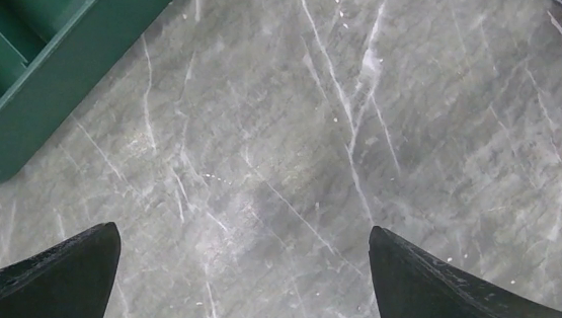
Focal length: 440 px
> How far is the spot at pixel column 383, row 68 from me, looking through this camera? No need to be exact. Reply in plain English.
The camera is separated from the spot at pixel column 383, row 68 by 316 mm.
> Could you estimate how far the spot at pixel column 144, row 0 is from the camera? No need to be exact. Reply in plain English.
Measured from the camera, the spot at pixel column 144, row 0 is 298 mm away.
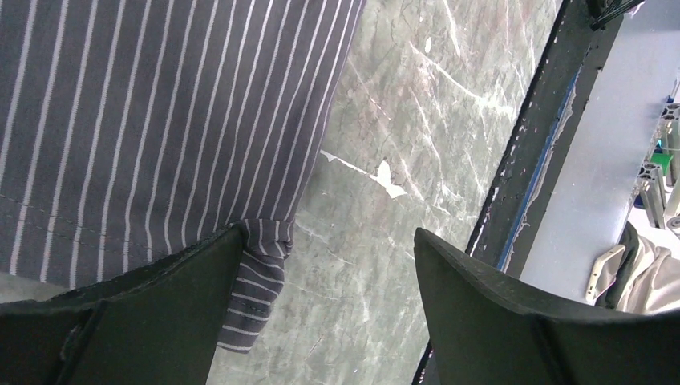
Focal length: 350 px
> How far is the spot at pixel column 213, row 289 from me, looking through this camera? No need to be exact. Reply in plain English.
The camera is separated from the spot at pixel column 213, row 289 by 120 mm.
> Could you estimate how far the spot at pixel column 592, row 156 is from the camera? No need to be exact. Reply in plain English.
Measured from the camera, the spot at pixel column 592, row 156 is 433 mm away.
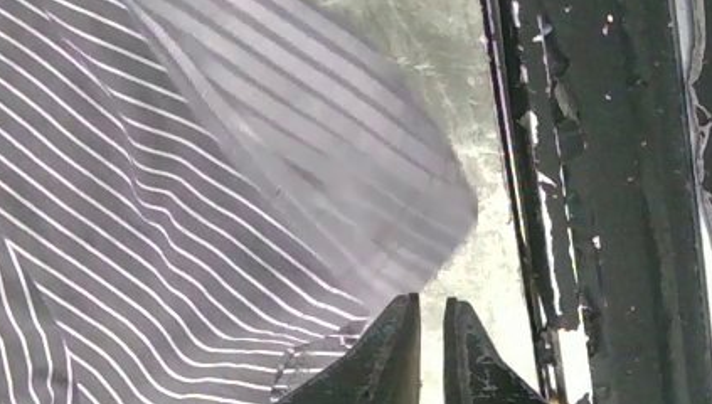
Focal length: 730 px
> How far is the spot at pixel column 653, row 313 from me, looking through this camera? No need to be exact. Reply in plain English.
The camera is separated from the spot at pixel column 653, row 313 by 268 mm.
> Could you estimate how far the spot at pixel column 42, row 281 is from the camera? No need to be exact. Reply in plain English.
Measured from the camera, the spot at pixel column 42, row 281 is 256 mm away.
